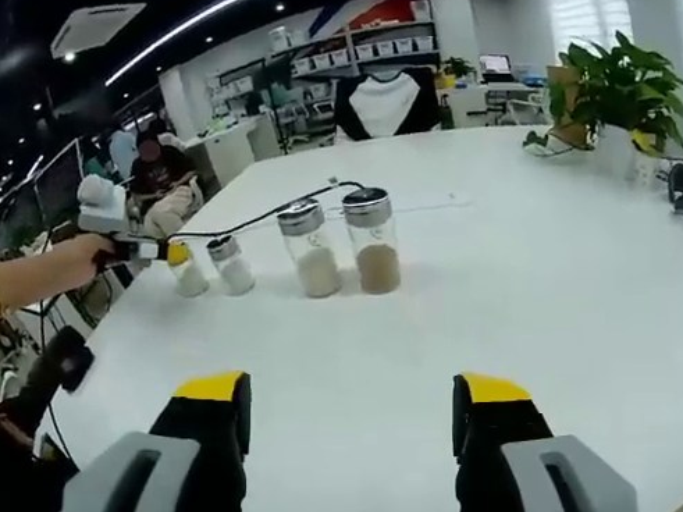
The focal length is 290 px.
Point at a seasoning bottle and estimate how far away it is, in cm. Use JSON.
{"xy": [365, 205], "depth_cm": 31.2}
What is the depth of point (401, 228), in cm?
48.6
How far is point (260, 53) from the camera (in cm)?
447.2
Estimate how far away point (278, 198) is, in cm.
73.7
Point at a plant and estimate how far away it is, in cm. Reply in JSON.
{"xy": [455, 66], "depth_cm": 256.4}
